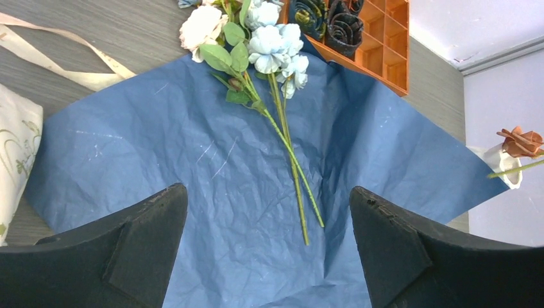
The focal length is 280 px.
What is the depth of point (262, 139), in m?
0.464
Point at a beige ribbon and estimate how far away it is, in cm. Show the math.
Pixel: (93, 80)
Edge pixels: (55, 72), (72, 33)
Span in pixels = √((72 − 55)² + (72 − 33)²) = 43 px
Real span ≈ 5.3 cm
Depth = focal length × real span / span in pixels = 280 × 5.3 / 43 = 34.5 cm
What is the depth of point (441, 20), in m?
0.727
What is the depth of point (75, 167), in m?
0.308
